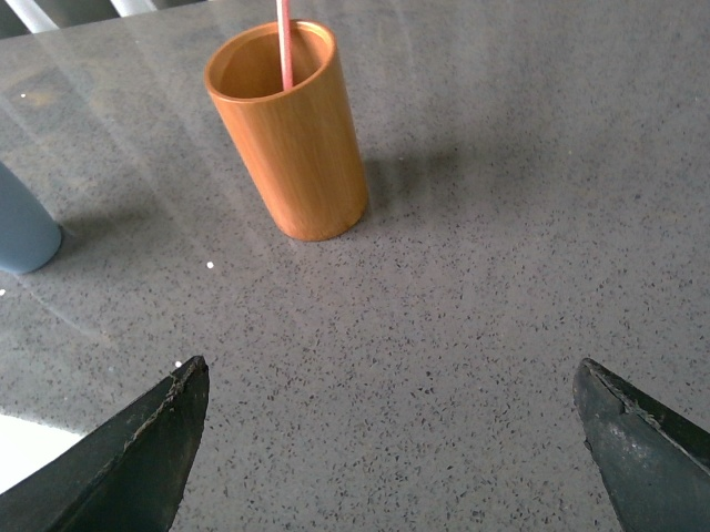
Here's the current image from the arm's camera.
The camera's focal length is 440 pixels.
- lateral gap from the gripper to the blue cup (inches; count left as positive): 11
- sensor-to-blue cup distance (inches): 14
